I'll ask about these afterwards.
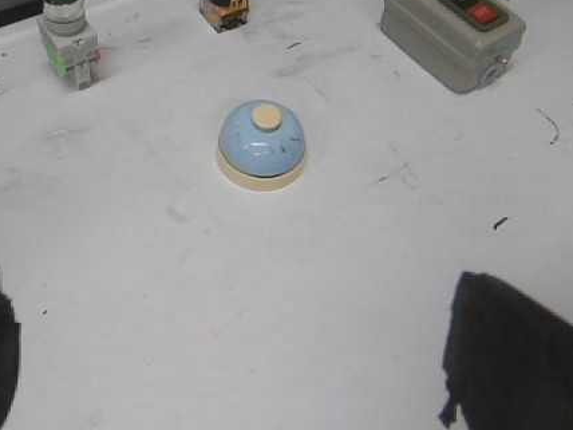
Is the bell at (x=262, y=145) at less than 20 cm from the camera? no
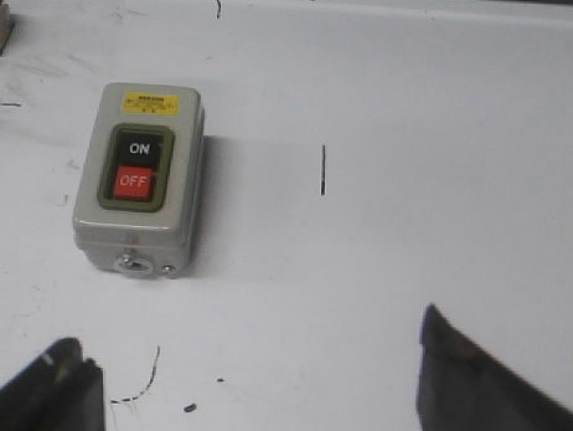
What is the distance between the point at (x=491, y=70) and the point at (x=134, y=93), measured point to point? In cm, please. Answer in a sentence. Between the point at (x=491, y=70) and the point at (x=134, y=93), the distance is 24.8 cm.
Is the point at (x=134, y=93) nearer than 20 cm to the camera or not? no
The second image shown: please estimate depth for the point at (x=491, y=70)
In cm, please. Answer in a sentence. Measured from the camera, the point at (x=491, y=70) is 43.3 cm away.
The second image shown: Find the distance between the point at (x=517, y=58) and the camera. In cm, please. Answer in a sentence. The point at (x=517, y=58) sits 43.9 cm from the camera.
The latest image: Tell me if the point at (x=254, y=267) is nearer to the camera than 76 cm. yes
